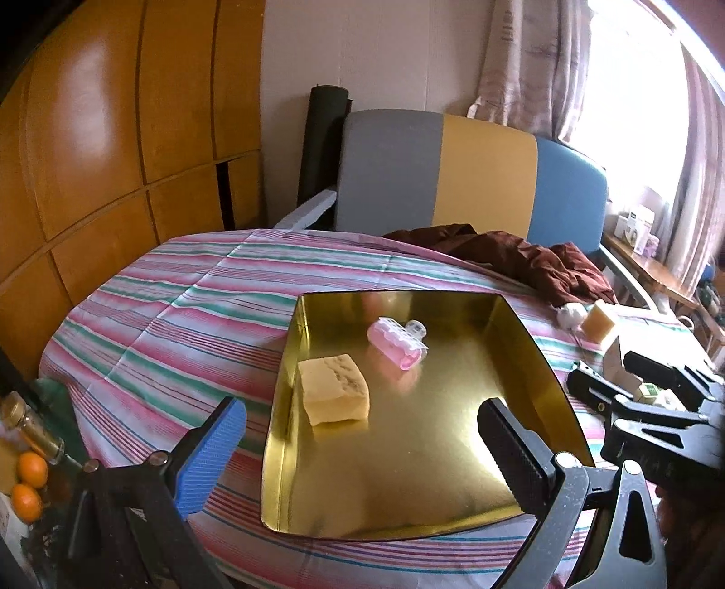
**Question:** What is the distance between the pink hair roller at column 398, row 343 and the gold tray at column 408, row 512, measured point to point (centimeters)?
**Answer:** Roughly 17.7 centimeters.

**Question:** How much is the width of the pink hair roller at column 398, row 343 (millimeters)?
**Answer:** Roughly 71 millimeters.

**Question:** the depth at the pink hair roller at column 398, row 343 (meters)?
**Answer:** Roughly 0.304 meters.

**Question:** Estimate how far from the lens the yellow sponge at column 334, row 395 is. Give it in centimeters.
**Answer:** Roughly 24.2 centimeters.

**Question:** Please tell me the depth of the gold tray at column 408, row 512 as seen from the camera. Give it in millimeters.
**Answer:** Roughly 190 millimeters.

